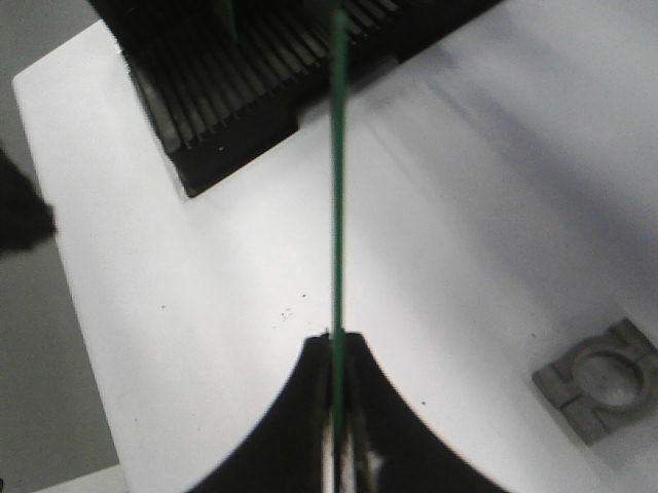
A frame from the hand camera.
From the camera's viewpoint, is pixel <177, 29> closer in than pixel <528, 257>? Nope
Pixel <249, 248> is how far from the camera? In cm, please. Roughly is fine. Number only. 31
Are the camera and pixel <445, 363> separated by more than 60 centimetres? Nope
What's the z-distance of pixel <219, 302> from the camera? In cm, please. Roughly is fine. Number only. 30
camera to pixel <353, 307> distance pls
In cm, please. Roughly is fine. Number only. 27
Please report the distance between the lens and pixel <243, 249>. In cm, please. Roughly is fine. Number only. 31
What distance separates pixel <249, 248> from pixel <445, 363>? In cm, please. Roughly is fine. Number only. 13
